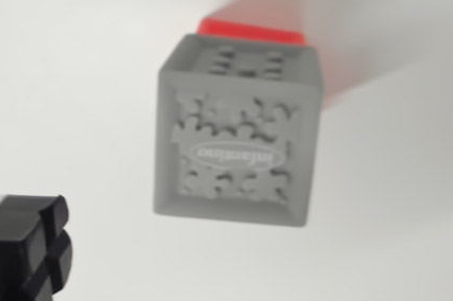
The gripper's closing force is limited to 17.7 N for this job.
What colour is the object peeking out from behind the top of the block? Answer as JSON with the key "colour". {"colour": "red"}
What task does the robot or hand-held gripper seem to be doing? It seems to be reaching for a toy block, perhaps to pick it up.
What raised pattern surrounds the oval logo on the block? Raised shapes like jigsaw puzzle pieces surround the logo.
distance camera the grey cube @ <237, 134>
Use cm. Depth: 18.5 cm.
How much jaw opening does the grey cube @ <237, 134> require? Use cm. Probably around 5.5 cm.
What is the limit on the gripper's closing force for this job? The closing force is limited to 17.7 N.
